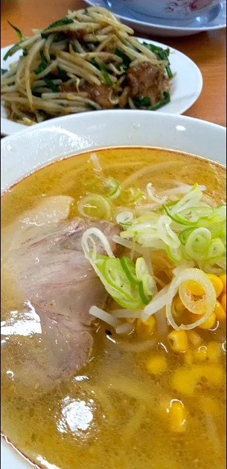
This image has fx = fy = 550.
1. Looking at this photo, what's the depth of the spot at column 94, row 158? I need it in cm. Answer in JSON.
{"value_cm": 33.6}
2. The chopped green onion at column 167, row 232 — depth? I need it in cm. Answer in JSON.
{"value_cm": 25.1}
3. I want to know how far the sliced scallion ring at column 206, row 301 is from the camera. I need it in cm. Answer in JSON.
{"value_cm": 24.7}
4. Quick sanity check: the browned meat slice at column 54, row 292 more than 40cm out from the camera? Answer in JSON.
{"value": false}
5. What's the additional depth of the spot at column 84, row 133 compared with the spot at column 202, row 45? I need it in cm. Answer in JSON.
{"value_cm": 5.4}
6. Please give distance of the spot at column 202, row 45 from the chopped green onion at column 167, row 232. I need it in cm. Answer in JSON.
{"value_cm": 10.1}
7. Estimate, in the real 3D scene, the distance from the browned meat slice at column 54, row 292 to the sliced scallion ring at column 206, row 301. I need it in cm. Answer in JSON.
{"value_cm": 7.7}
